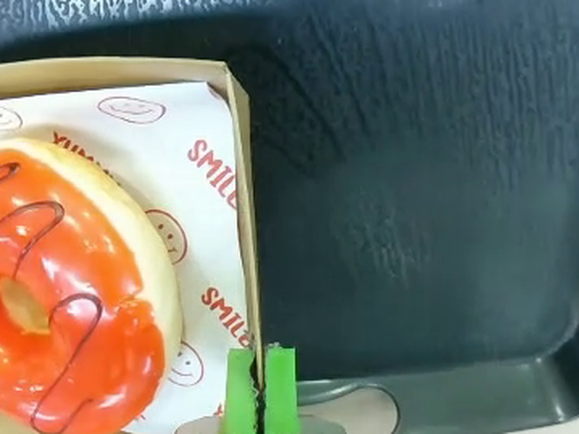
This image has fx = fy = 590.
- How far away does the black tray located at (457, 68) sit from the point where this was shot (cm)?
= 17.9
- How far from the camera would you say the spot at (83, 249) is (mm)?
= 133
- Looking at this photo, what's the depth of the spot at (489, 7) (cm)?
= 17.0
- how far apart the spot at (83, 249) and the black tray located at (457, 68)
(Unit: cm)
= 12.6
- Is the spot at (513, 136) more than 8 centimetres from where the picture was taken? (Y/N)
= Y
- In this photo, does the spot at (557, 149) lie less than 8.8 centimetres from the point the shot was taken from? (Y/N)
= N
